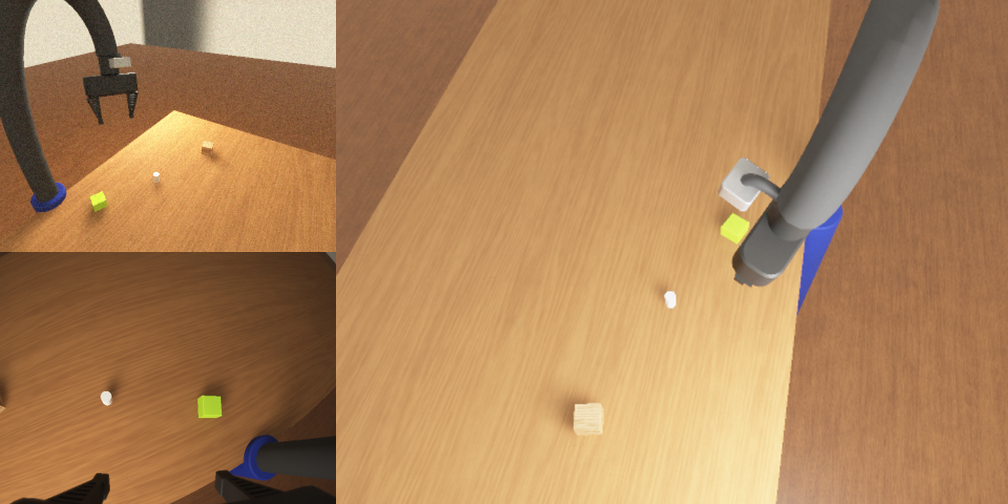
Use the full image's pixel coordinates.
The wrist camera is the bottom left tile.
Input: How far would my fingertips travel in a straight line to get to the block @ [209, 407]? [inches]
Output: About 8.7 inches.
Input: How far would my fingertips travel in a straight line to get to the cap? [inches]
Output: About 8.1 inches.
